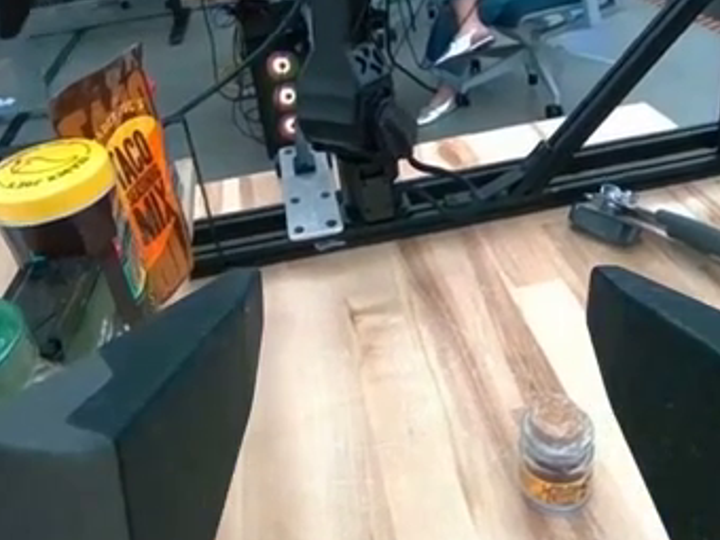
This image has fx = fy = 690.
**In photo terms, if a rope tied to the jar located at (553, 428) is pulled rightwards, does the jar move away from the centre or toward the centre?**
away from the centre

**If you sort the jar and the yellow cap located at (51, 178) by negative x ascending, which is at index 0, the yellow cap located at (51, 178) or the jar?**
the jar

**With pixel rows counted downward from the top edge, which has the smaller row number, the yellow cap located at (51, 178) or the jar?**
the yellow cap

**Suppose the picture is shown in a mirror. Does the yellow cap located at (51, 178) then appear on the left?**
no

